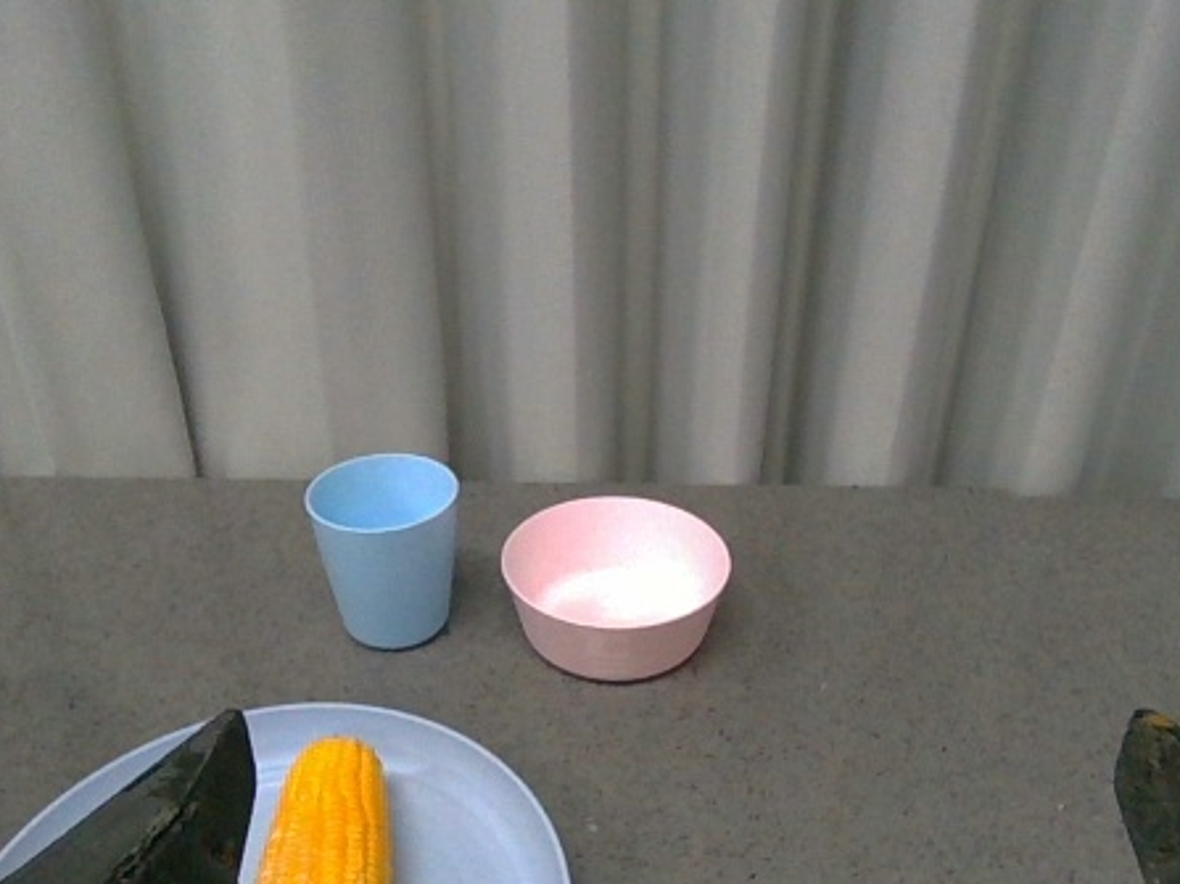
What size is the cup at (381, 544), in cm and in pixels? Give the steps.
Real size ~ 10.4 cm
Opposite edges: (381, 455), (381, 647)
Apparent size = 647 - 455 = 192 px
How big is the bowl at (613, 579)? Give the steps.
Real size ~ 11.1 cm
Opposite edges: (510, 588), (721, 588)
Apparent size = 721 - 510 = 211 px
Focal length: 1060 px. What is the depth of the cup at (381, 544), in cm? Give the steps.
Depth = focal length * real size / apparent size = 1060 * 10.4 / 192 = 57.4 cm
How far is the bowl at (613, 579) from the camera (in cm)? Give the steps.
Depth = focal length * real size / apparent size = 1060 * 11.1 / 211 = 55.8 cm
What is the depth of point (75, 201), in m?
0.610
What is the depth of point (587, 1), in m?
0.575
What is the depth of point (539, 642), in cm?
53.8
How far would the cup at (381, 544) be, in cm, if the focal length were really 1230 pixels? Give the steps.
Depth = focal length * real size / apparent size = 1230 * 10.4 / 192 = 66.6 cm
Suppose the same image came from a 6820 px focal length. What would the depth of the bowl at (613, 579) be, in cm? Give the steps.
Depth = focal length * real size / apparent size = 6820 * 11.1 / 211 = 358.8 cm
